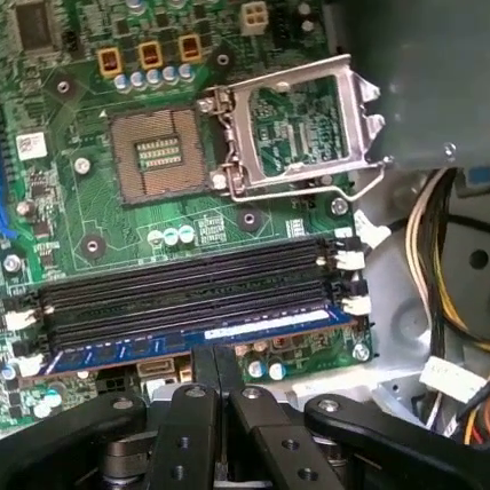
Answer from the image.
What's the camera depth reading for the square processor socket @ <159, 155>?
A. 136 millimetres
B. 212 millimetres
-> B
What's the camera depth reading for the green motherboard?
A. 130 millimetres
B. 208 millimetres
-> B
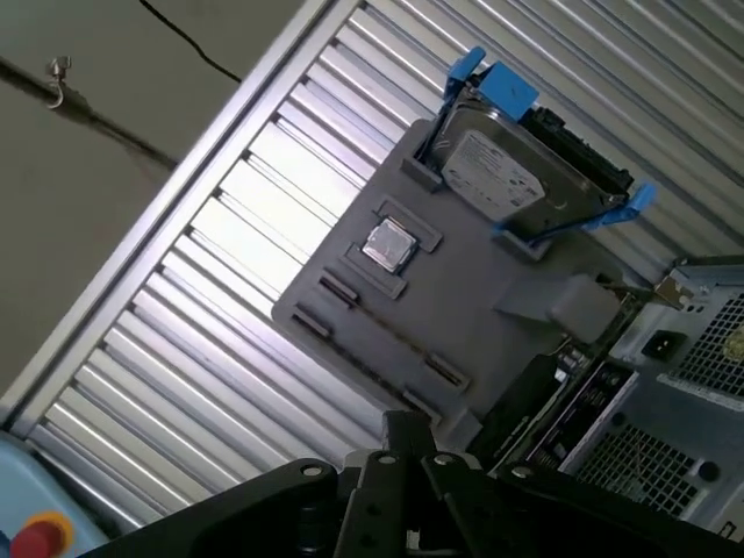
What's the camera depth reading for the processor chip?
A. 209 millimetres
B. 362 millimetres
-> B
